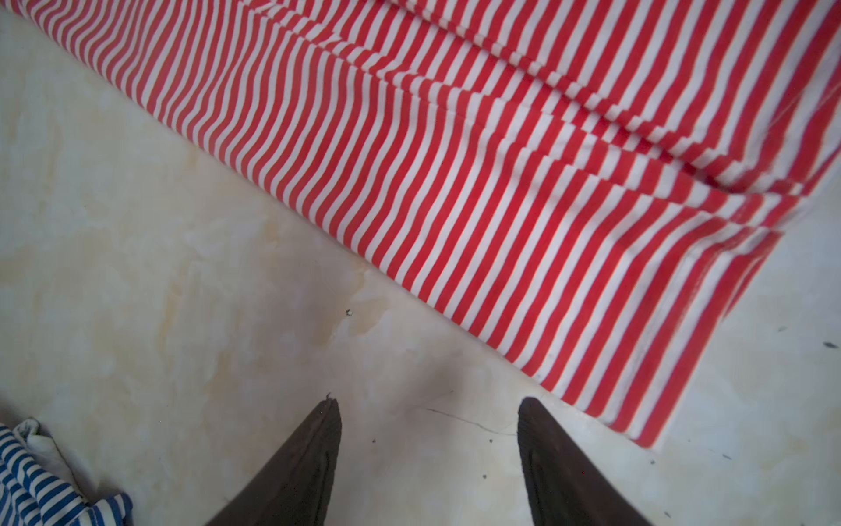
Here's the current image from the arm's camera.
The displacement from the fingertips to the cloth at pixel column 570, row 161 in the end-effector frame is 0.06 metres to the right, 0.06 metres up and 0.07 metres forward.
